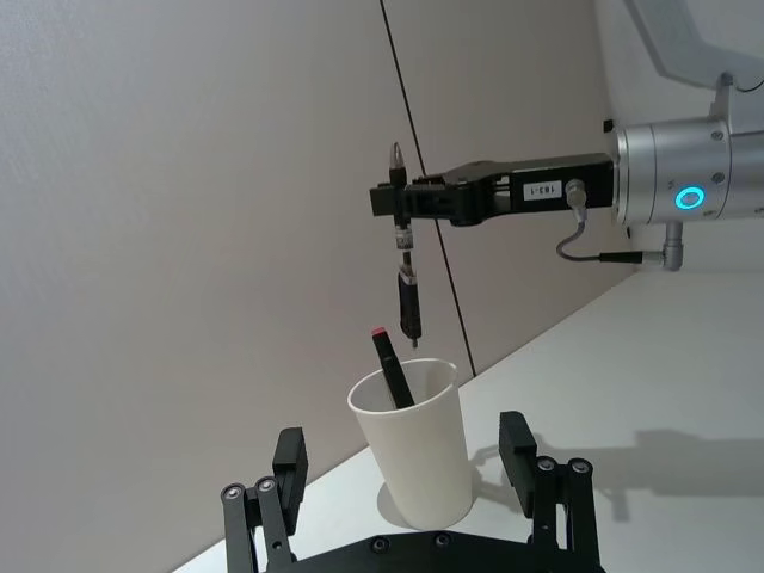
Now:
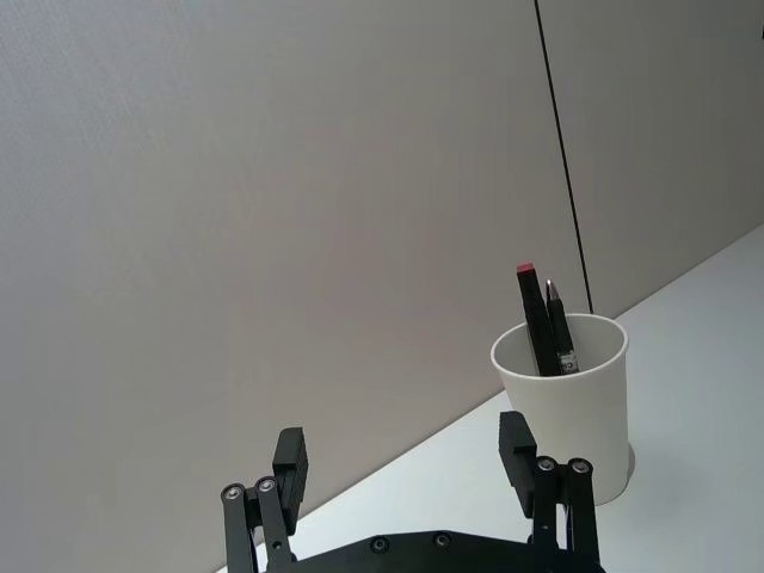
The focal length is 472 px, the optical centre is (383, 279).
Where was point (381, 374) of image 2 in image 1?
[267, 421]
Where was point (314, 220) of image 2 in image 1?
[199, 281]
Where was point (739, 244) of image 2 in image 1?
[600, 295]
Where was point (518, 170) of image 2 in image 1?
[391, 235]
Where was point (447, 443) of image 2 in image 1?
[332, 485]
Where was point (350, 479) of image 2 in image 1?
hidden
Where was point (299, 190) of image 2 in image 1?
[184, 255]
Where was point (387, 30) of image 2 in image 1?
[266, 120]
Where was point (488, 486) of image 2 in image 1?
[364, 521]
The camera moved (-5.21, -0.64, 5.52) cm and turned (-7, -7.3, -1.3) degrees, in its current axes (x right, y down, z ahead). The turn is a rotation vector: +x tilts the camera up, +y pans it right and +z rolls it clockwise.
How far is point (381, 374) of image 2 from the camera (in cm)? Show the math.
In image 1: (267, 421)
Lens distortion: small
With the camera's turn undone = (267, 421) rotated by (7, 7.3, 1.3) degrees = (329, 356)
Parallax in x = 329 - 381 = -52 px
Pixels from centre = 329 - 383 = -54 px
Depth = (focal length * move right - pixels from centre * move ahead) / parallax = (472 * (-5.21) - (-54) * 5.52) / (-52) = (-2459.12 - (-298.08)) / (-52) = -2161.04 / (-52) = 41.6 cm
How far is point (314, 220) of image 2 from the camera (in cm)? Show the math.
In image 1: (199, 281)
Lens distortion: small
With the camera's turn undone = (199, 281) rotated by (7, 7.3, 1.3) degrees = (265, 221)
Parallax in x = 265 - 314 = -49 px
Pixels from centre = 265 - 383 = -118 px
Depth = (focal length * move right - pixels from centre * move ahead) / parallax = (472 * (-5.21) - (-118) * 5.52) / (-49) = (-2459.12 - (-651.36)) / (-49) = -1807.76 / (-49) = 36.9 cm
